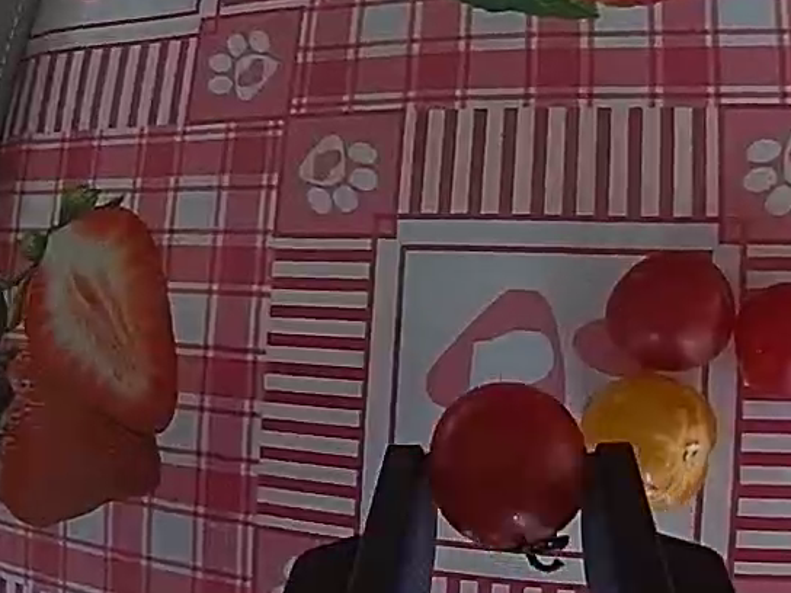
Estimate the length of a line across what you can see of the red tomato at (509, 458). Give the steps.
Real size ≈ 2.3 cm
Opposite edges: (487, 548), (528, 385)
Size in pixels = √((528 − 487)² + (548 − 385)²) = 168 px
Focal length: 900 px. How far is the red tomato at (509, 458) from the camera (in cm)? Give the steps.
Depth = focal length × real size ÷ size in pixels = 900 × 2.3 ÷ 168 = 12.3 cm
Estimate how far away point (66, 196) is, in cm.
21.7
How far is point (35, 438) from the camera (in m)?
0.207
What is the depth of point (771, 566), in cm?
16.1
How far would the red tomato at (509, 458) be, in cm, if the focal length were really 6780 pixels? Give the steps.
Depth = focal length × real size ÷ size in pixels = 6780 × 2.3 ÷ 168 = 92.8 cm
